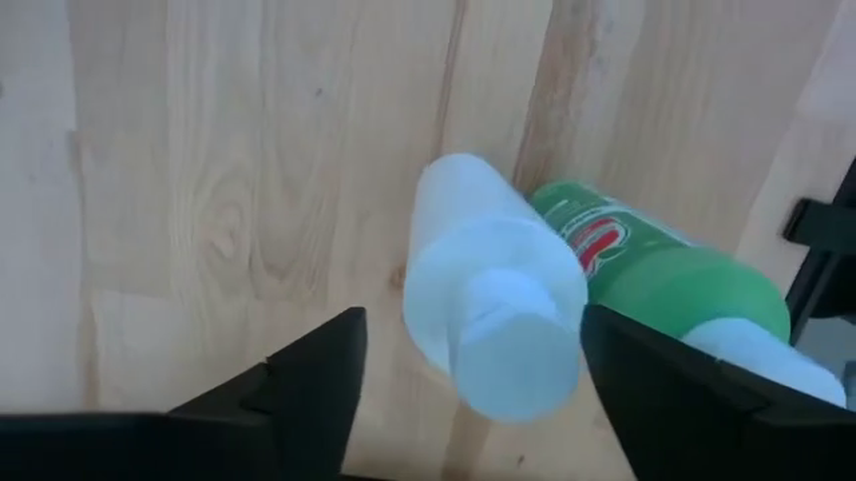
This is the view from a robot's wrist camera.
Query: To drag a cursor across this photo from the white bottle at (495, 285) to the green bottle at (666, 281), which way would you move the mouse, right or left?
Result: Right
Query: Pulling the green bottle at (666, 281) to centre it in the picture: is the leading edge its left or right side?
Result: Left
